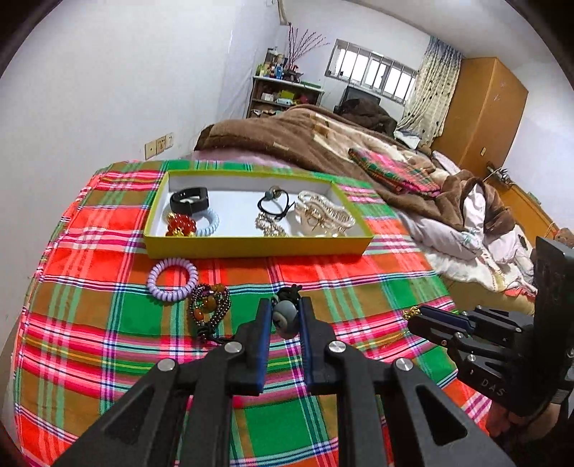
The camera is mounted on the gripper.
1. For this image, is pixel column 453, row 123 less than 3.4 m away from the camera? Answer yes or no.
yes
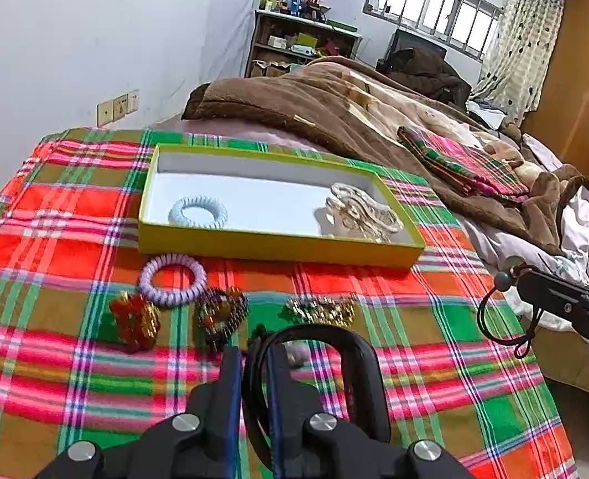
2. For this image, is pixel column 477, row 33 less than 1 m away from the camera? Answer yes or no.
no
